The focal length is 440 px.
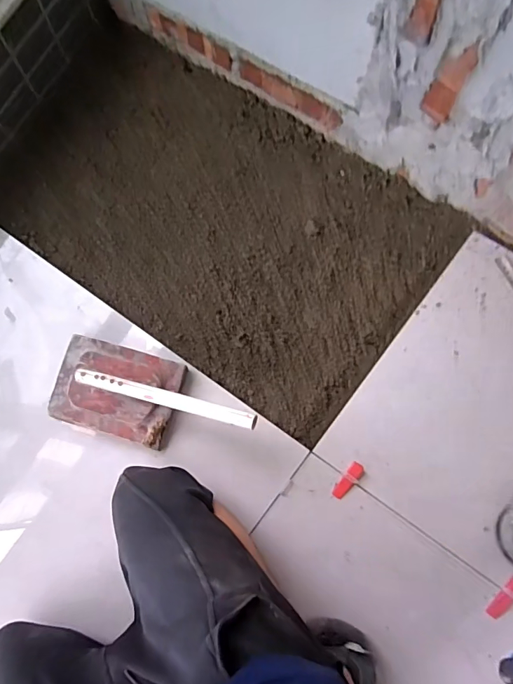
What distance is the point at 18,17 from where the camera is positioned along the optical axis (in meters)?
0.89

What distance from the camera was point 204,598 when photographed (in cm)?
47.0

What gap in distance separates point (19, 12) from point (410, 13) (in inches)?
26.79

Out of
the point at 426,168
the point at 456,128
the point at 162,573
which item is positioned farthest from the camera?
the point at 426,168

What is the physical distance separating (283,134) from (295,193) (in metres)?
0.13

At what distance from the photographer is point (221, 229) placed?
0.91 m

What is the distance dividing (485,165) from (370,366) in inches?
13.71

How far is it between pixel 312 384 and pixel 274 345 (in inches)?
3.96

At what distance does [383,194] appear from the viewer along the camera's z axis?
91.8cm

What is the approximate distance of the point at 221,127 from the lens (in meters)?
0.97

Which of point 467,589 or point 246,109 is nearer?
point 467,589

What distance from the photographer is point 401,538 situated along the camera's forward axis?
2.396 feet

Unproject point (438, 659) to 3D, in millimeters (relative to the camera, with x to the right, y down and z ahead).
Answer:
(295, 520, 668)

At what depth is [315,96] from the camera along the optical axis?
2.920ft

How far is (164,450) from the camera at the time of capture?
765 mm

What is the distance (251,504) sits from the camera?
742 millimetres

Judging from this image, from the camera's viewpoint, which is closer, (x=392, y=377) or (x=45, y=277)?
(x=392, y=377)

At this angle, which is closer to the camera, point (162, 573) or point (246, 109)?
point (162, 573)

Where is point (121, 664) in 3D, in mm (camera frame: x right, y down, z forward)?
(-176, 422, 493)

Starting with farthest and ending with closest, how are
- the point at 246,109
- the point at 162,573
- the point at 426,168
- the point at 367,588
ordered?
the point at 246,109 → the point at 426,168 → the point at 367,588 → the point at 162,573

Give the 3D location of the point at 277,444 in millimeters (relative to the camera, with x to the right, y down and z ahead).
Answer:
(33, 190, 767)

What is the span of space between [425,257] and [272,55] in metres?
0.44

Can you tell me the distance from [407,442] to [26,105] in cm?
101.2
